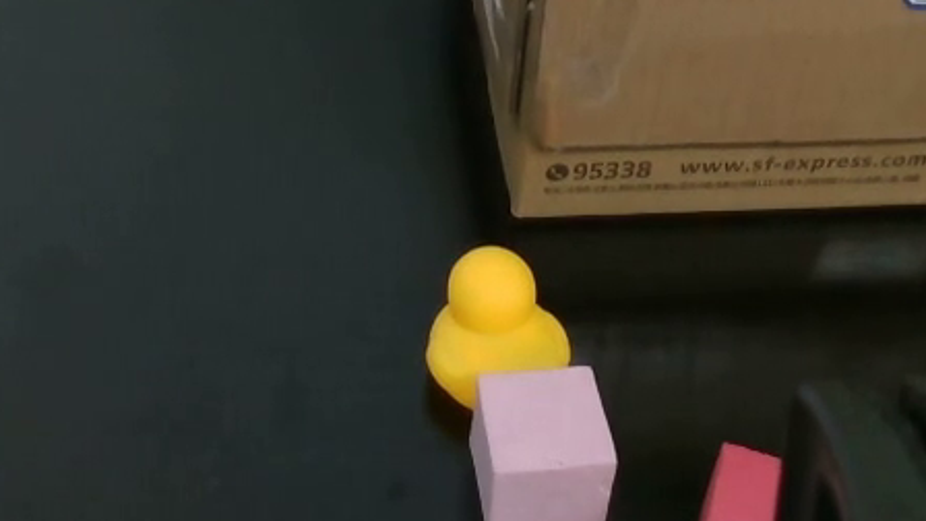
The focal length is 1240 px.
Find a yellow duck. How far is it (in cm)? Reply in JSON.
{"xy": [490, 329], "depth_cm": 40.4}
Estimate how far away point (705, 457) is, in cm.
40.0
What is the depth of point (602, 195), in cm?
46.8
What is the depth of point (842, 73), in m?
0.432
